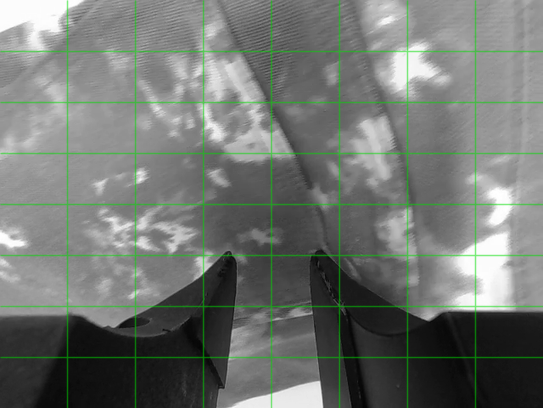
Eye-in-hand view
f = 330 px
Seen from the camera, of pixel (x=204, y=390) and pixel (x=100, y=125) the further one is pixel (x=100, y=125).
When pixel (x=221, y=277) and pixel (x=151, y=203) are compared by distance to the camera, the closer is pixel (x=221, y=277).
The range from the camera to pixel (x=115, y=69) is 115 millimeters.
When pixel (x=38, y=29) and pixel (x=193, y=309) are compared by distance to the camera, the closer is pixel (x=193, y=309).
